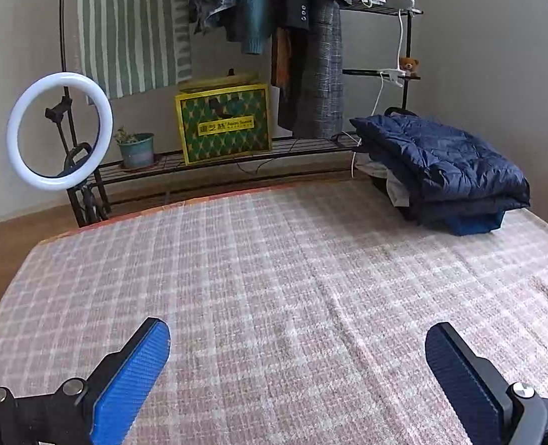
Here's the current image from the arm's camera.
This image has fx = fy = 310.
Tell which is farther away: the surface at (445, 419) or the surface at (105, 233). Reply in plain English.
Given the surface at (445, 419) and the surface at (105, 233), the farther one from the lens is the surface at (105, 233).
Locate a checked blanket and estimate the distance from the camera (cm).
(293, 289), 39.1 cm
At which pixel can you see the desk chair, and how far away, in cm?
This image doesn't seem to have a desk chair in it.
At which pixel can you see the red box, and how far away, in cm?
I don't see a red box.
Where along the depth axis is the yellow box, counting from the camera? Reply in plain English.
The picture puts the yellow box at a depth of 102.8 cm.
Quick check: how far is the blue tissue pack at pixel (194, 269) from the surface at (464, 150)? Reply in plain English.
I can't tell, because I don't see any blue tissue pack.
Is a small plant pot visible?
Yes.
